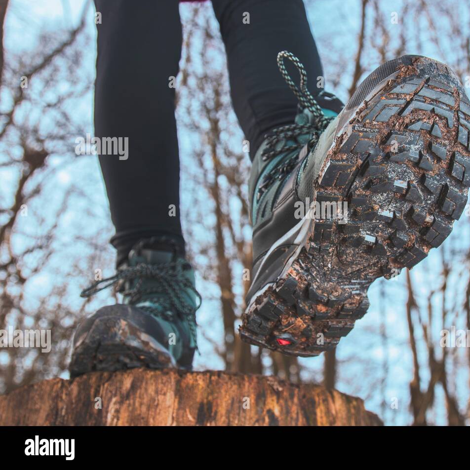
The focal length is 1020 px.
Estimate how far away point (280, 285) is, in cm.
79.1
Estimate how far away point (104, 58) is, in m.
0.922
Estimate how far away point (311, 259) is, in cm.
78.1
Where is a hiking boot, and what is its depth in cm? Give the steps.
Position in the image: (376, 188)
Edges: (260, 345), (448, 68)
Size in pixels = √((448 − 260)² + (345 − 68)²) = 335 px
Real size ≈ 25.0 cm
Depth = focal length × real size / size in pixels = 1020 × 25.0 / 335 = 76.1 cm
